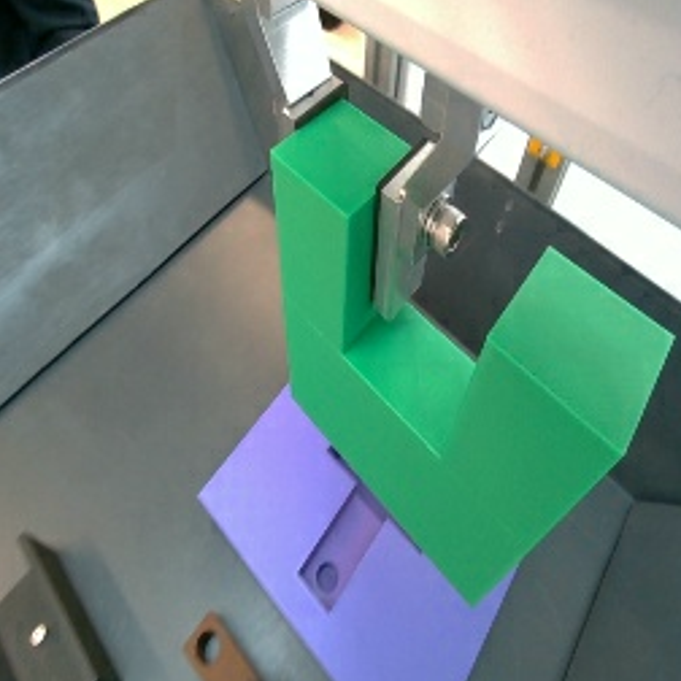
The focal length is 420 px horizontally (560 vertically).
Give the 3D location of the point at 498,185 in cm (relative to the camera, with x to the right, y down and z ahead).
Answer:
(14.8, -10.9, 39.6)

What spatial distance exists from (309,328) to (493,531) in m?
0.080

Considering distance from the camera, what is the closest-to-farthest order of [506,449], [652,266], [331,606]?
[506,449] → [331,606] → [652,266]

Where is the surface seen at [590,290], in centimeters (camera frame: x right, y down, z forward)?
(6.3, -0.9, 10.6)

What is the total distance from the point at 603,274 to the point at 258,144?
1.476ft

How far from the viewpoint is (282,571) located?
1.102ft

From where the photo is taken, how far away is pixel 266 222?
0.567 metres

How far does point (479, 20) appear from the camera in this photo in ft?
0.208

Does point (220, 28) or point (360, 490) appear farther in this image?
point (220, 28)

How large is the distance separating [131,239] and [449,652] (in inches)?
18.73

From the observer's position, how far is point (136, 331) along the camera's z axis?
0.493m

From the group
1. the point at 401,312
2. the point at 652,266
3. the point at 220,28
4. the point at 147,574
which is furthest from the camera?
the point at 220,28

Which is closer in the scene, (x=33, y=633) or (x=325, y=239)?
(x=325, y=239)

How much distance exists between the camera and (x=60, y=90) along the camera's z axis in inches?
18.65

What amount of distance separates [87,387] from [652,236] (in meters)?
0.660

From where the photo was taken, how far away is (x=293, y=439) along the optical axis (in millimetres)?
383

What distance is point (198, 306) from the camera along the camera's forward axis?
508 mm

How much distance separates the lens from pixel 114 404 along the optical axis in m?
0.454

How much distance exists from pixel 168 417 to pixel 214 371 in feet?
0.199

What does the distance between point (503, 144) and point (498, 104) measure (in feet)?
1.938

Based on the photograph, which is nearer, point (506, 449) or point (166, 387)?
point (506, 449)

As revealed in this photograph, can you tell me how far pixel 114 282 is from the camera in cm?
50.2

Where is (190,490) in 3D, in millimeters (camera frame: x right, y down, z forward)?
(-149, 112, 415)
